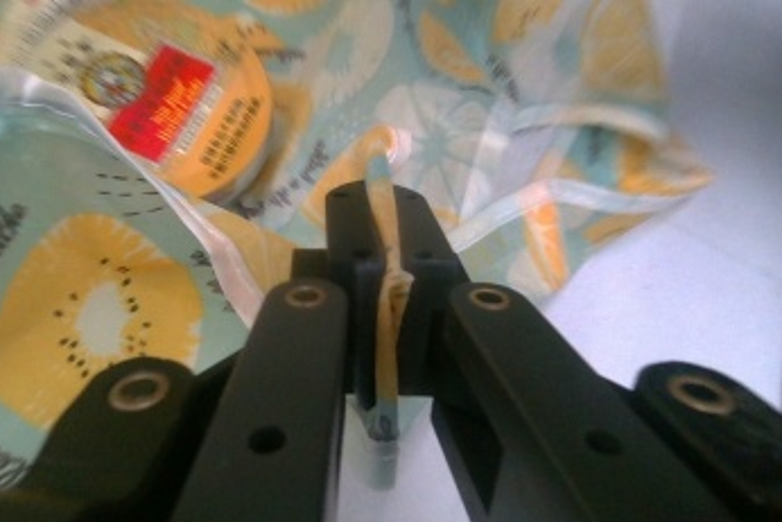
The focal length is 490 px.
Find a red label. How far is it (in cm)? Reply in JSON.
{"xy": [148, 120], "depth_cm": 13.8}
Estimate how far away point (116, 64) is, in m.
0.14
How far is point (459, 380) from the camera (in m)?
0.08
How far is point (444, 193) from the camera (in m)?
0.18
